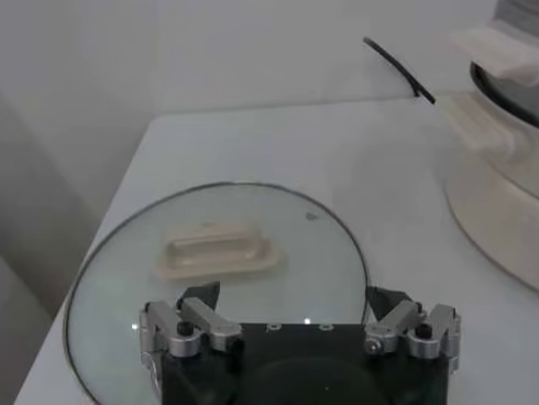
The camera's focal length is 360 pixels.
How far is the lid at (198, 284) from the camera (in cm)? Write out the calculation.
Actual size ≈ 27.9 cm
Endpoints: (64, 339), (345, 226)
Apparent size = √((345 - 64)² + (339 - 226)²) = 303 px
Depth = focal length × actual size / apparent size = 360 × 27.9 / 303 = 33.1 cm
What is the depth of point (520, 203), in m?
0.29
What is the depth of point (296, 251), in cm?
35.8
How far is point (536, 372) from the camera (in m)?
0.27
